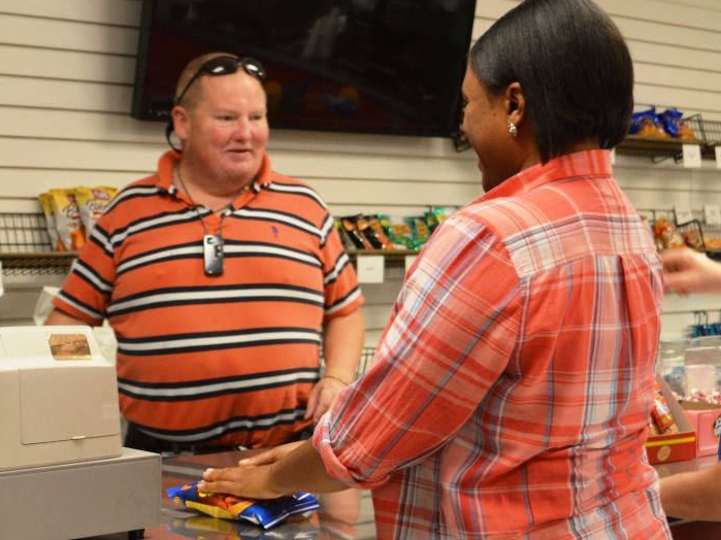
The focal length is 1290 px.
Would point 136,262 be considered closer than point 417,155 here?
Yes

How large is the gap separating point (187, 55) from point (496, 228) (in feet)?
11.9

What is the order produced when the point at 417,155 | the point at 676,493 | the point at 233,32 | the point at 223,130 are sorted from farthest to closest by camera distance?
the point at 417,155
the point at 233,32
the point at 223,130
the point at 676,493

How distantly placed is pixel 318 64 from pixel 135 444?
8.73ft

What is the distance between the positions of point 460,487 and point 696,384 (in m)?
1.52

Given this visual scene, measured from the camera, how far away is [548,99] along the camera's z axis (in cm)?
175

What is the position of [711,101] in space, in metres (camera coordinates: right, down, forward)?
(2.04, -0.98, 7.67)

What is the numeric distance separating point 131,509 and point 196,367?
1.13m

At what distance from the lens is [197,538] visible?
2.08 m

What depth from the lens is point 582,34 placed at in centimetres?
172

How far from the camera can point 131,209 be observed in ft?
10.6

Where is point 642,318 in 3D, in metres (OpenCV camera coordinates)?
(0.39, 0.07, 1.79)

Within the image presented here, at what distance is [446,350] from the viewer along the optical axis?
5.47 feet

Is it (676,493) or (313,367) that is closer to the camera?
(676,493)

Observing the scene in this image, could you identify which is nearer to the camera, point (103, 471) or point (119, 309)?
point (103, 471)

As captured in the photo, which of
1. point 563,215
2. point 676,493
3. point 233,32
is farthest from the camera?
point 233,32

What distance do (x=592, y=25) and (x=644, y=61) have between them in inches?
225

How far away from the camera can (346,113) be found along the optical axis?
578 centimetres

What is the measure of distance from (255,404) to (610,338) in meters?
1.55

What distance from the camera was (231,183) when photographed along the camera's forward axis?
10.6 feet

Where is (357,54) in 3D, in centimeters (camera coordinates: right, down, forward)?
(-2, -95, 574)

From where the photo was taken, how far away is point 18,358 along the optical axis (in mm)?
1842

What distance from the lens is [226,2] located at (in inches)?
204
